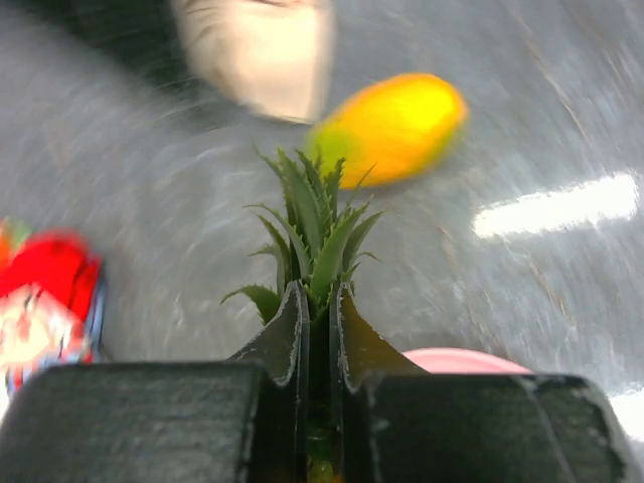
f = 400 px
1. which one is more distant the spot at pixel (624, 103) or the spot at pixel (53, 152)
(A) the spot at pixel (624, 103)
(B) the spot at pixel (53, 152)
B
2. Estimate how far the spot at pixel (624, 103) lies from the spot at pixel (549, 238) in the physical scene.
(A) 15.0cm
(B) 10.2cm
B
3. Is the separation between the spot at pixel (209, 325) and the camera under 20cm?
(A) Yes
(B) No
B
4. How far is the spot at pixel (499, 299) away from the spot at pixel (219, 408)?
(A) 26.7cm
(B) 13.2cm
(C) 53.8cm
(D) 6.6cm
A
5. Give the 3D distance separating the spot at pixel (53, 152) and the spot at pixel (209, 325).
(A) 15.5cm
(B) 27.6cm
B
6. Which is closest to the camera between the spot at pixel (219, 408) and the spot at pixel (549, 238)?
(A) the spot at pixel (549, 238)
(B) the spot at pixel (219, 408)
B
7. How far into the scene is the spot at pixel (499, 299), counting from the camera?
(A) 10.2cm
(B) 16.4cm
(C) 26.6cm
C
